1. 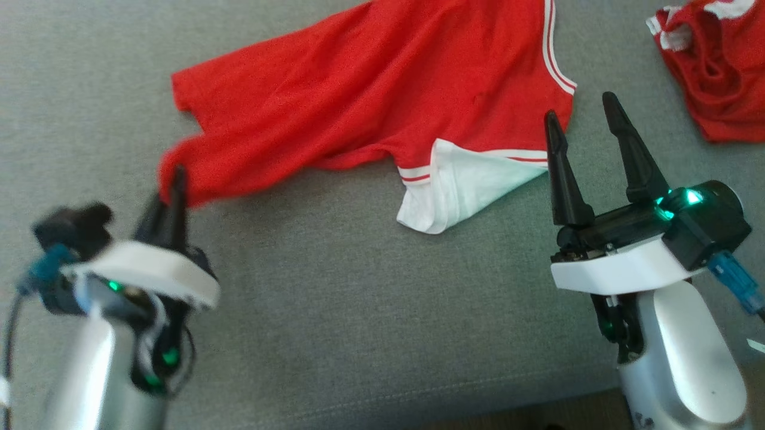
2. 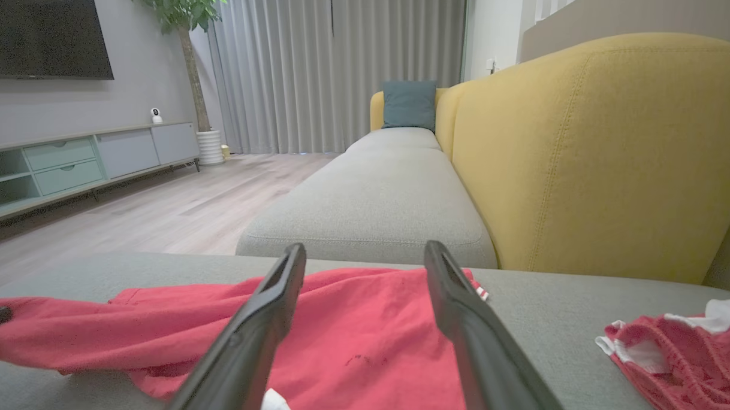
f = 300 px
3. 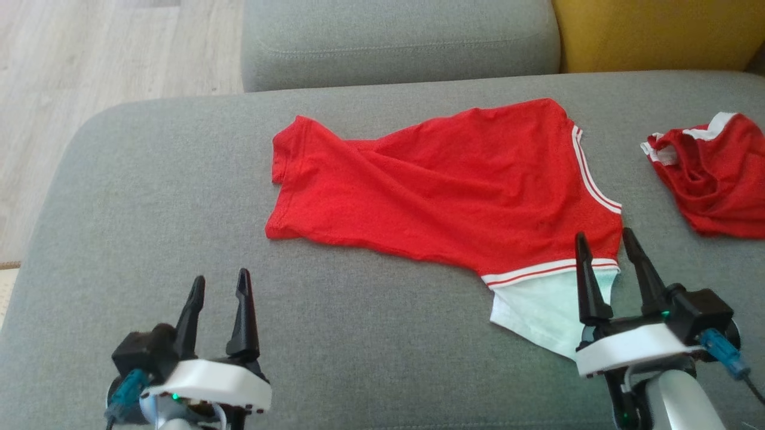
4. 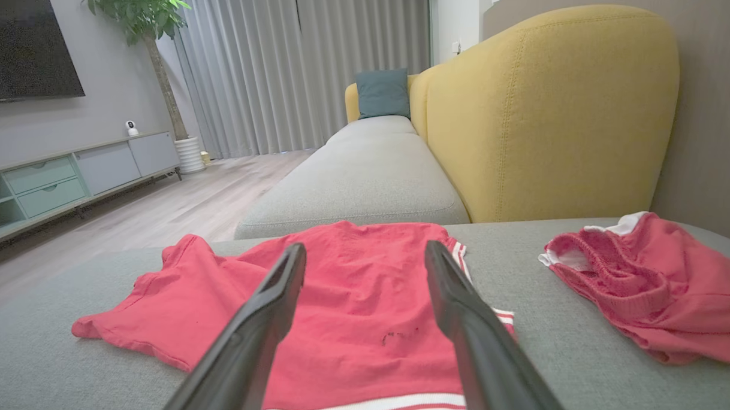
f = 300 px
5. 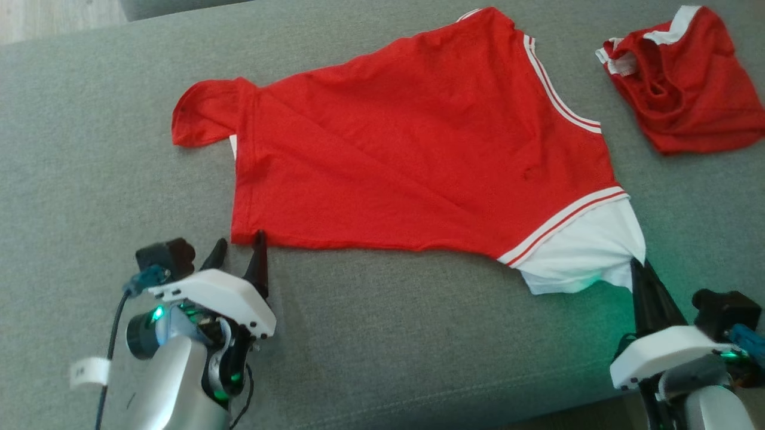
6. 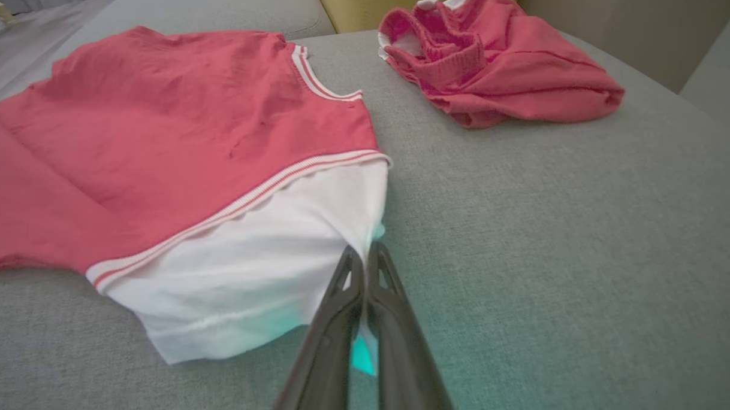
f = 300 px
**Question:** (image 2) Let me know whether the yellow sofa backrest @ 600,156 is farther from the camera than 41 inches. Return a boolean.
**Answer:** False

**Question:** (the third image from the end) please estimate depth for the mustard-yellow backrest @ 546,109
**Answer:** It's roughly 19.4 inches from the lens.

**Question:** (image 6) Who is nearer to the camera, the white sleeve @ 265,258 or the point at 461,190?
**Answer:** Going with the white sleeve @ 265,258.

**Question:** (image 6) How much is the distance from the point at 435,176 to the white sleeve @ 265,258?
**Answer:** 4.6 inches or so.

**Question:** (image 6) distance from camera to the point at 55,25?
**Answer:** It's roughly 84.4 inches from the lens.

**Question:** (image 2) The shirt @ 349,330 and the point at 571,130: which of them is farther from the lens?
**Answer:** That's the point at 571,130.

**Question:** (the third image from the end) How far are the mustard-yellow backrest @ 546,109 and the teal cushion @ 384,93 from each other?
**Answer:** Looks like 92.5 inches.

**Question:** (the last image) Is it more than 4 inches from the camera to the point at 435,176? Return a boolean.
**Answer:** True

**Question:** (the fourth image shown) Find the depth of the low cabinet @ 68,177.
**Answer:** That's 75.1 inches.

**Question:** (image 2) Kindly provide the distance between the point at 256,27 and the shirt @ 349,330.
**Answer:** 163.6 inches

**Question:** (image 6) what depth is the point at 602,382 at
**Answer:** That's 4.4 inches.

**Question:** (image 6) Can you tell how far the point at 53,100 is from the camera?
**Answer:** That's 10.1 inches.

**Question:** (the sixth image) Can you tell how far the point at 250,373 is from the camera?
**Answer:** I'd estimate 4.8 inches.

